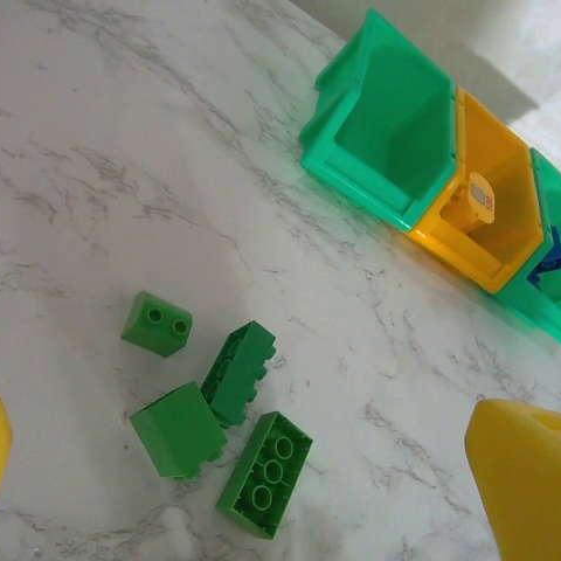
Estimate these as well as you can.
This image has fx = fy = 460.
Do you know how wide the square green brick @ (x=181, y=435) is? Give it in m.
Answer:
0.041m, roughly.
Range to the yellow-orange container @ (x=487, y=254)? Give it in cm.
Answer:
Estimated at 43.4cm.
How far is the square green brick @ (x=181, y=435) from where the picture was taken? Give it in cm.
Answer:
The camera is 23.7cm from the square green brick @ (x=181, y=435).
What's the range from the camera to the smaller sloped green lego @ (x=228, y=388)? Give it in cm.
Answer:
I'd estimate 26.1cm.
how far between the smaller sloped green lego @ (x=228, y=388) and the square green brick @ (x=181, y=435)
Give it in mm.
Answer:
It's about 39mm.
